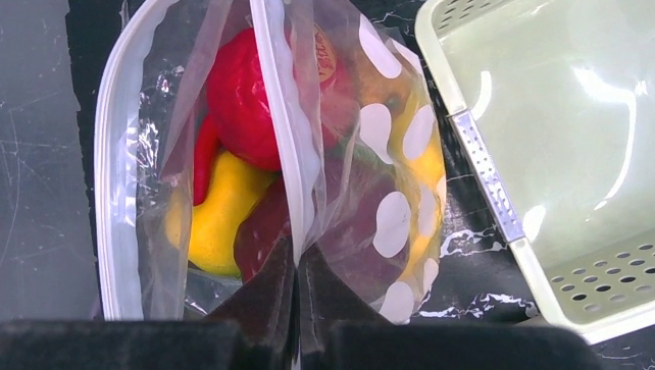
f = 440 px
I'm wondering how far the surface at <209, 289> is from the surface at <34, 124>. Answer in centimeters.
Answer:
20.8 cm
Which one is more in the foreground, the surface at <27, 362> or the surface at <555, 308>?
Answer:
The closer one is the surface at <27, 362>.
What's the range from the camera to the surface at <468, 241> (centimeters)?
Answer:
Maybe 34.0 cm.
